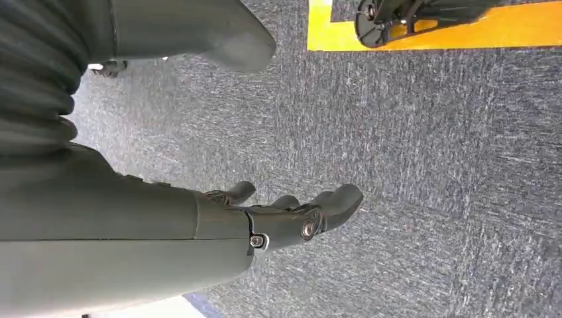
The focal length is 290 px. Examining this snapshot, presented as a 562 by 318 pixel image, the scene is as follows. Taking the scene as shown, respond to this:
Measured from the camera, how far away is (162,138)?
1222 mm

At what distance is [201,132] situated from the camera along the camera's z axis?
1.04 metres

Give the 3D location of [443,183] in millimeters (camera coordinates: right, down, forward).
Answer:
(322, 45, 566)

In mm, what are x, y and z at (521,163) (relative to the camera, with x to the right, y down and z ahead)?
(407, 4, 482)

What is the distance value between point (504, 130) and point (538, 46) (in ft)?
0.44

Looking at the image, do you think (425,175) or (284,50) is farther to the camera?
(284,50)

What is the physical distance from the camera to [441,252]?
594 mm

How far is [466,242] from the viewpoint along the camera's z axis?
561 millimetres

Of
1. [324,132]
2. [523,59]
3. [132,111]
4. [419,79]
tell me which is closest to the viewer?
[523,59]

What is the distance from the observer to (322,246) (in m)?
0.79

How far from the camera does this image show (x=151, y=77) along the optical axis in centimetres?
120.8

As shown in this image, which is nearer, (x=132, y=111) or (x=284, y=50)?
(x=284, y=50)

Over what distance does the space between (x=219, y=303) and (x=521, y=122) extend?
3.831 feet

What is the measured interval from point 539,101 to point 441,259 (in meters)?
0.34

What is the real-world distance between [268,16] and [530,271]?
2.612 feet

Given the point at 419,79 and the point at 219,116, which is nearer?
the point at 419,79

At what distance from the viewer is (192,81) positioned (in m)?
1.03

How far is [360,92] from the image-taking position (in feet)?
2.10

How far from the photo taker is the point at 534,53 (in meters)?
0.45

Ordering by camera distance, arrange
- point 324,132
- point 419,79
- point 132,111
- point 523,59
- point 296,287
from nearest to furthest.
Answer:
point 523,59 → point 419,79 → point 324,132 → point 296,287 → point 132,111

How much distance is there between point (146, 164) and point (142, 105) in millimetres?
281

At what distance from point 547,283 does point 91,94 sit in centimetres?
206.4

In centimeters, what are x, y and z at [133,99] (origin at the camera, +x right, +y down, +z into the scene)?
(-69.4, -28.8, 133.7)
